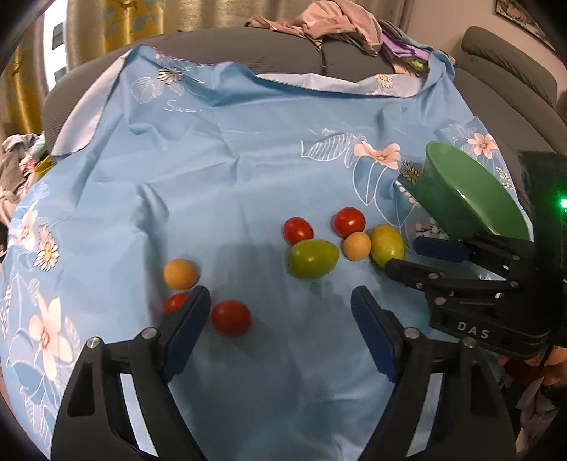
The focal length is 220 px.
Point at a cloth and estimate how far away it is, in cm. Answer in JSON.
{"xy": [191, 160], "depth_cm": 22.4}
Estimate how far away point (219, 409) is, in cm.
10.7
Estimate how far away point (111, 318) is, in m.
0.130
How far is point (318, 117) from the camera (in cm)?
39.2
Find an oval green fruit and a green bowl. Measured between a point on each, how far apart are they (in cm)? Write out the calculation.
Oval green fruit: at (312, 258), depth ≈ 16.5 cm
Green bowl: at (457, 191), depth ≈ 16.4 cm
Gap in the image plane ≈ 16.5 cm
Depth gap = 16.5 - 16.4 = 0.1 cm
Distance = sqrt(gap in the image plane^2 + depth gap^2) = sqrt(16.5^2 + 0.1^2) = 16.5 cm
